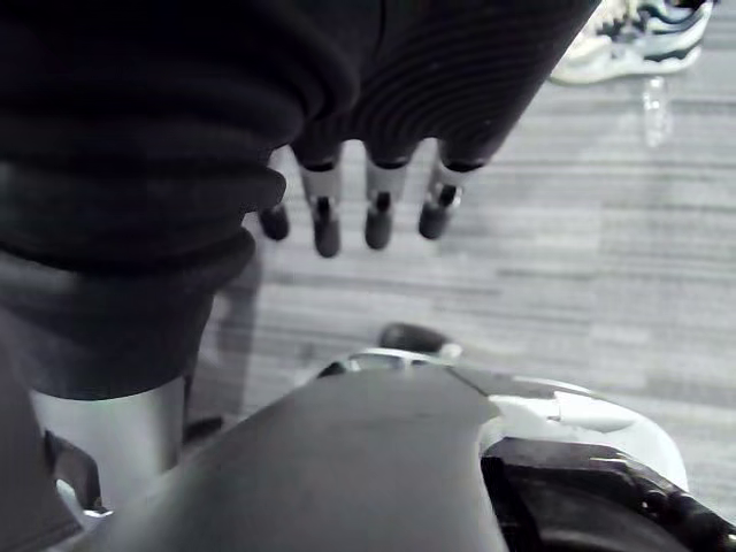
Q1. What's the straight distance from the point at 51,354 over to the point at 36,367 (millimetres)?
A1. 4

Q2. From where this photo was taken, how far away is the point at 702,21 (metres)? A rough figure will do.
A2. 0.43

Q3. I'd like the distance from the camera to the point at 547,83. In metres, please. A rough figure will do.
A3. 0.54

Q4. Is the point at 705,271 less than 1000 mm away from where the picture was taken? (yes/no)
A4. Yes

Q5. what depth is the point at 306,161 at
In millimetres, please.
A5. 122

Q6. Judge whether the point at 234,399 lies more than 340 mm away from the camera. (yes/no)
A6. Yes

